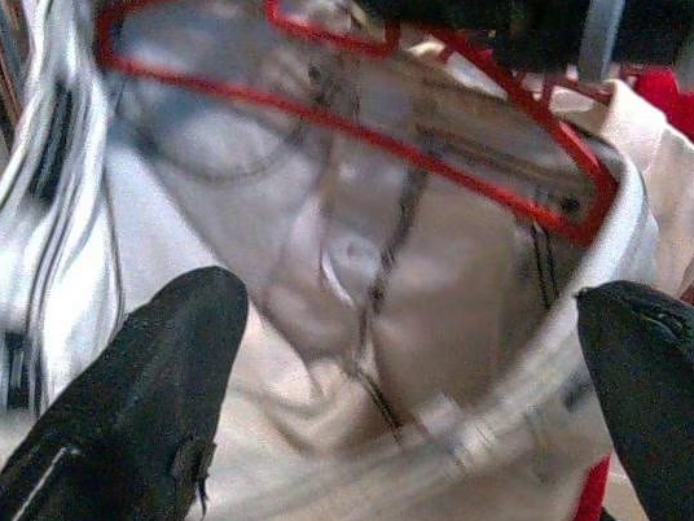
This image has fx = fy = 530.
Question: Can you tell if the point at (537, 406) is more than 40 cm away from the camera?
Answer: no

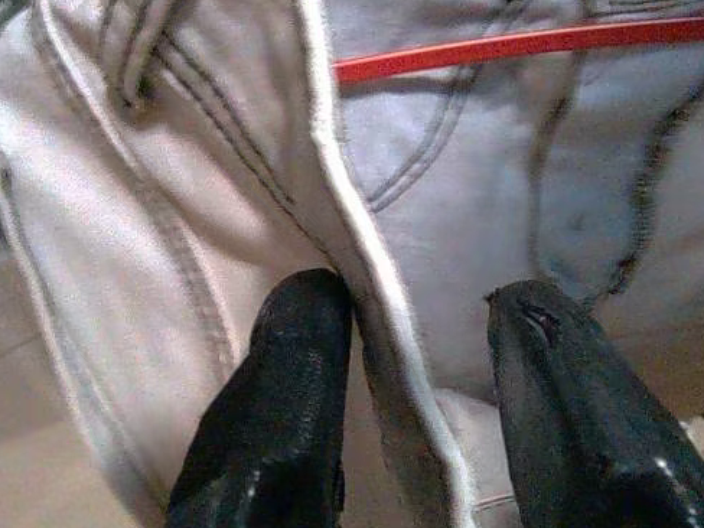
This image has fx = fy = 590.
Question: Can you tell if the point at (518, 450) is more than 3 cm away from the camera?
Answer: yes

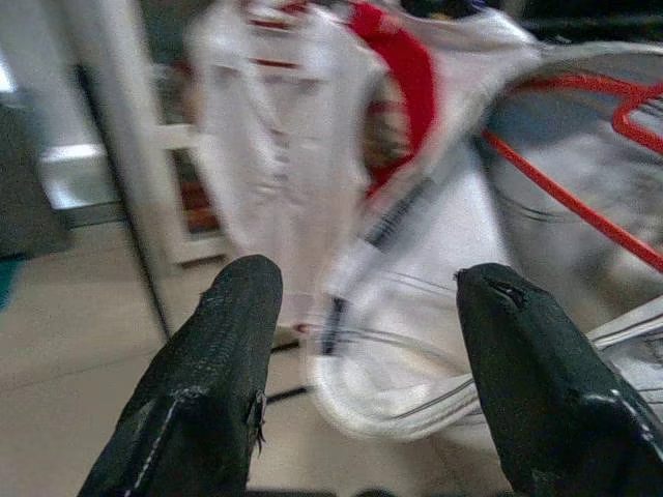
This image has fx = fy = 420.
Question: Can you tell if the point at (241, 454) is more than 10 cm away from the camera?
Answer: no

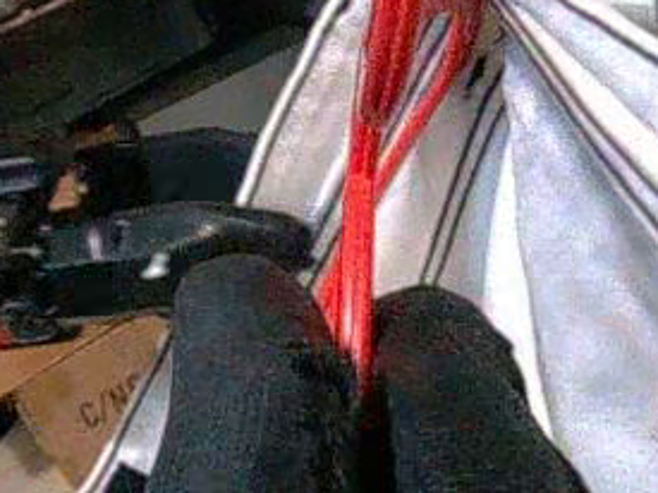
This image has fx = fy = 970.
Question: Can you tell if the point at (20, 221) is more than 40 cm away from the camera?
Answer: no

